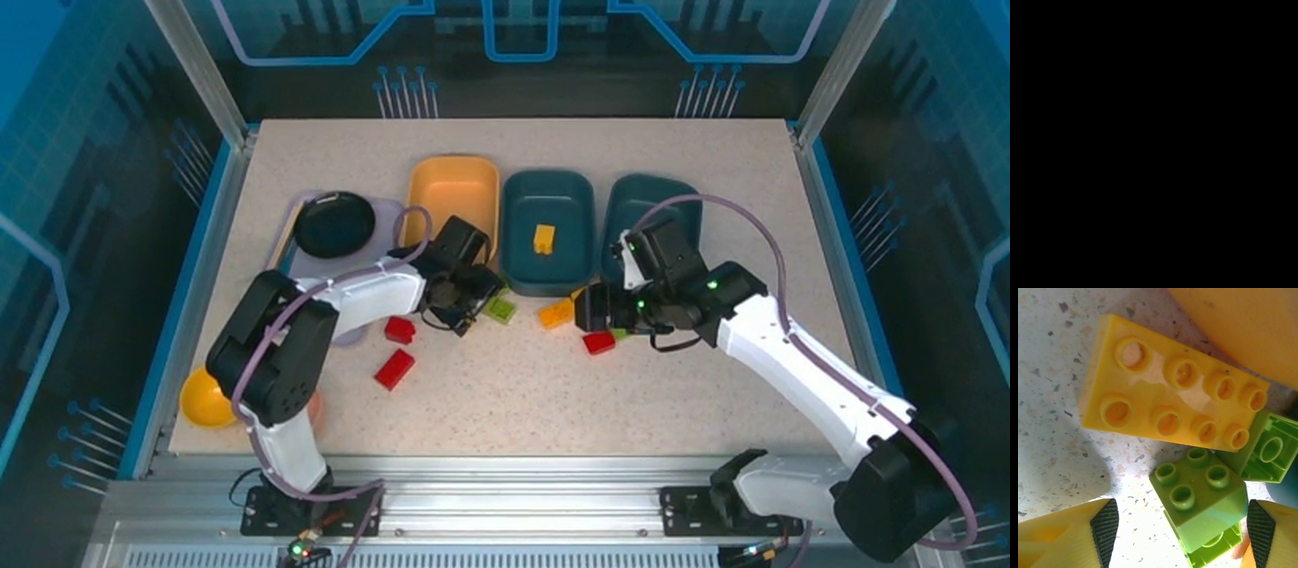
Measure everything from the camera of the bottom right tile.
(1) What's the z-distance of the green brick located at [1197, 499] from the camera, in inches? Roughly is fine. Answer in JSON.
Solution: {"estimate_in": 3}
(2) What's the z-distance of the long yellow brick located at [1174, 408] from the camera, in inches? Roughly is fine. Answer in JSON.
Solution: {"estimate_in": 3}
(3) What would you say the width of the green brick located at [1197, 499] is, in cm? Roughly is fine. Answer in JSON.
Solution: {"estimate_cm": 3}
